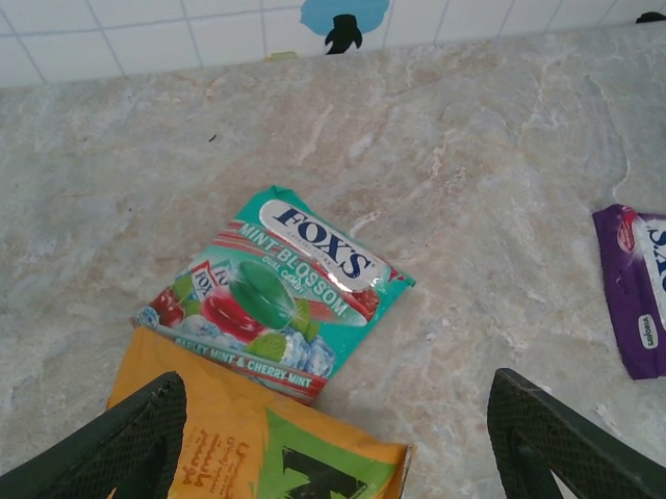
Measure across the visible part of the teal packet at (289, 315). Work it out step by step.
Actual size ~ 12.2 cm
Edge pixels: (209, 245), (344, 362)
Apparent size = sqrt((344 - 209)**2 + (362 - 245)**2) = 179 px
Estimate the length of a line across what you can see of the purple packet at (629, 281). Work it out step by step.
Actual size ~ 12.6 cm
Edge pixels: (629, 207), (629, 372)
Apparent size = 372 - 207 = 165 px
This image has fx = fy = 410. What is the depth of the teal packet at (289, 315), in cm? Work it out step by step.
Distance = focal length * actual size / apparent size = 410 * 12.2 / 179 = 27.9 cm
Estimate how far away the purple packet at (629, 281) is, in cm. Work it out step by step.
Distance = focal length * actual size / apparent size = 410 * 12.6 / 165 = 31.3 cm
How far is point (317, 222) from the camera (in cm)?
29.9
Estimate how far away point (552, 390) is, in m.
0.28
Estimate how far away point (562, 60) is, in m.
0.43
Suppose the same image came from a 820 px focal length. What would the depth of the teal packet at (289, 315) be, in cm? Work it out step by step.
Distance = focal length * actual size / apparent size = 820 * 12.2 / 179 = 55.9 cm
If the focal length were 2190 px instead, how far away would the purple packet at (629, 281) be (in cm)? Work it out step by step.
Distance = focal length * actual size / apparent size = 2190 * 12.6 / 165 = 167.2 cm
